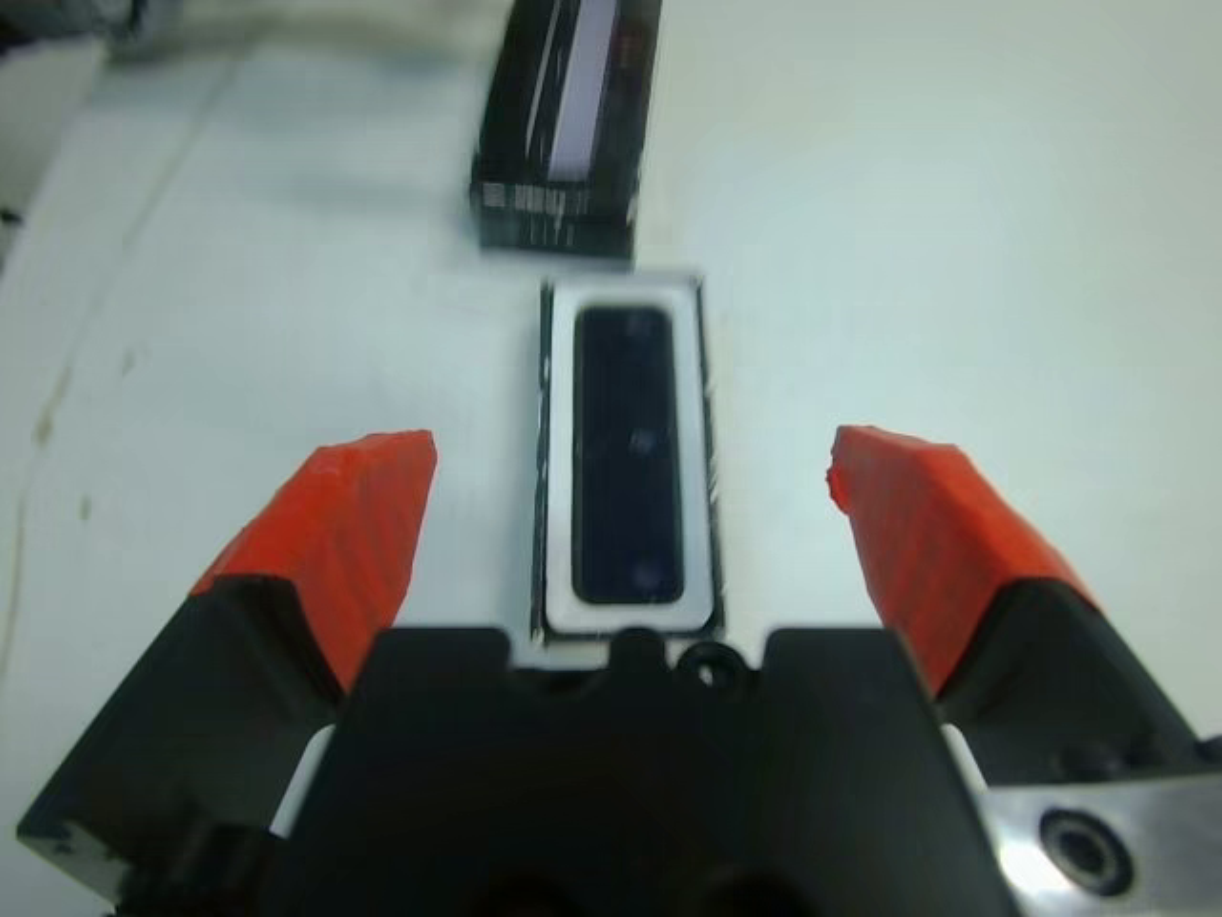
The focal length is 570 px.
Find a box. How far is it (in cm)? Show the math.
Location: (550, 608)
Opposite edges: (538, 459), (710, 453)
Apparent span = √((710 − 538)² + (459 − 453)²) = 172 px
Real span ≈ 4.7 cm
Distance from the camera = focal length × real span / apparent span = 570 × 4.7 / 172 = 15.6 cm
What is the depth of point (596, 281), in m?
0.170
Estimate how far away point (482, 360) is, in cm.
18.4
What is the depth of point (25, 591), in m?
0.152
